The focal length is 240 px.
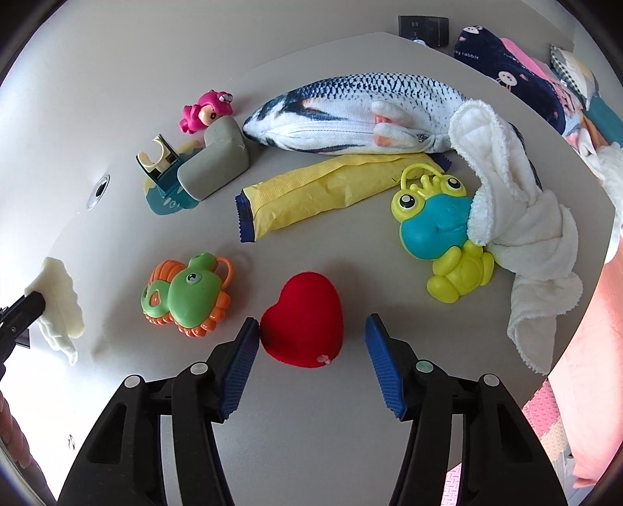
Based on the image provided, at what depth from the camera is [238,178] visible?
182mm

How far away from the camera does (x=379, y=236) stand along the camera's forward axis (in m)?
0.142

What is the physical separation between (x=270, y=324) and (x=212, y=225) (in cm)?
9.9

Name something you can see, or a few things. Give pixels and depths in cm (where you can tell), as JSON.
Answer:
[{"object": "pink toy", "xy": [206, 109], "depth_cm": 19.6}, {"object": "green seahorse toy", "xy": [187, 292], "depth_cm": 12.2}, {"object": "plush fish", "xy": [351, 109], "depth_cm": 12.4}, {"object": "frog toy", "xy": [440, 230], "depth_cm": 10.9}, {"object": "teal holder", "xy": [168, 171], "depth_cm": 18.4}, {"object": "white towel", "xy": [522, 218]}]

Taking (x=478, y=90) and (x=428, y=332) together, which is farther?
(x=478, y=90)

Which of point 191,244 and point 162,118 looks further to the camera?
point 162,118

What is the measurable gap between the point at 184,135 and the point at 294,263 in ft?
0.754

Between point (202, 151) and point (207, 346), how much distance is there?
5.82 inches

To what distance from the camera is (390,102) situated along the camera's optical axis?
0.367 feet

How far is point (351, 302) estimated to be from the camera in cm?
13.2

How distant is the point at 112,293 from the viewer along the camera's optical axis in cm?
17.3

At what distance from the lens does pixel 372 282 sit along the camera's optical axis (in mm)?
133

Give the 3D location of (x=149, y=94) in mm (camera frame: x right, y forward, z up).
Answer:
(-237, 224, 246)

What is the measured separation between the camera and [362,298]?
0.131m

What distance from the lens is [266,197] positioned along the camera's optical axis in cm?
13.9

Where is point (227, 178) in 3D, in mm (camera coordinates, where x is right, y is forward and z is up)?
(-67, 176, 67)

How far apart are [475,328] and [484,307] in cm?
1.4
